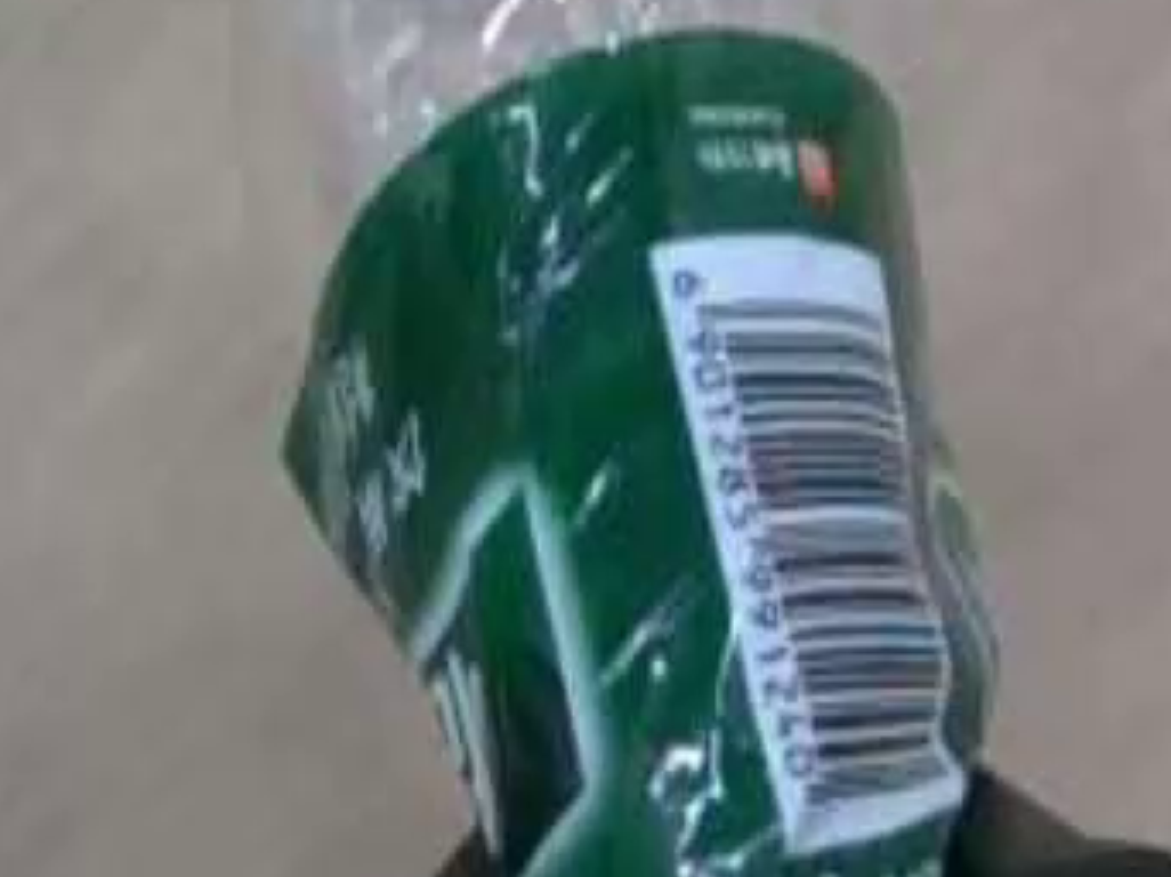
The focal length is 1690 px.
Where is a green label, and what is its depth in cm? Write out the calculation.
Position in the image: (618, 450)
Edges: (422, 675), (956, 490)
Apparent size = √((956 - 422)² + (675 - 490)²) = 565 px
True size ≈ 4.1 cm
Depth = focal length · true size / apparent size = 1690 · 4.1 / 565 = 12.3 cm
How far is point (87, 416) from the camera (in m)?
0.210
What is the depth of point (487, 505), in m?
0.117
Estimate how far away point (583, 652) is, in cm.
11.3
